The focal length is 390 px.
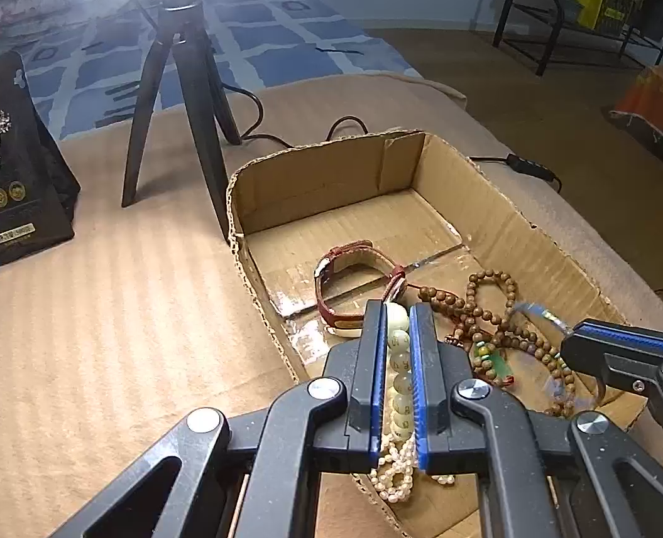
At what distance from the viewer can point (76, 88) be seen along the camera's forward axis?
1.564 ft

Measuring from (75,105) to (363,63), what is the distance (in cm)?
45.9

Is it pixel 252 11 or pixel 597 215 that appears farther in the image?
pixel 597 215

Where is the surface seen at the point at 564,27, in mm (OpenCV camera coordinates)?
(1051, -1105, 1286)

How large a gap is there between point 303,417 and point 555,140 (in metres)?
1.30

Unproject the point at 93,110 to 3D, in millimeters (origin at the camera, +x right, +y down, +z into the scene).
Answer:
(-349, -204, 439)

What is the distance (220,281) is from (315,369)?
97mm

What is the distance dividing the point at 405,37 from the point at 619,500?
180.7cm

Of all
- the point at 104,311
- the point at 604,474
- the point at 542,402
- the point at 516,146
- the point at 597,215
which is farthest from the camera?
the point at 516,146

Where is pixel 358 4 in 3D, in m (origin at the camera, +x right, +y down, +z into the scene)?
(0.078, -1.129, 1.385)

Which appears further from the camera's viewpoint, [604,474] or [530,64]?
[530,64]

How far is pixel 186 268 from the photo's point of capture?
284 millimetres

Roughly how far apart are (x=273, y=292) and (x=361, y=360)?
183 millimetres

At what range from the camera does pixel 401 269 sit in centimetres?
26.3

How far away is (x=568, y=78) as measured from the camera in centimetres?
141.7

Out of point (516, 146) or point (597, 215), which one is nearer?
point (597, 215)

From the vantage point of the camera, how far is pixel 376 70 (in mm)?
529

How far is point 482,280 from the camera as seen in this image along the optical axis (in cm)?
27.8

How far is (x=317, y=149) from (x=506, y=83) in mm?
1376

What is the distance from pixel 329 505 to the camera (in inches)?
7.43

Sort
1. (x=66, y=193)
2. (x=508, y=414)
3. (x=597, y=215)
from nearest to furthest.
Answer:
(x=508, y=414), (x=66, y=193), (x=597, y=215)

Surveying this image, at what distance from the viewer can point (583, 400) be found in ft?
0.70

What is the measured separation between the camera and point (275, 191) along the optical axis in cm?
28.5
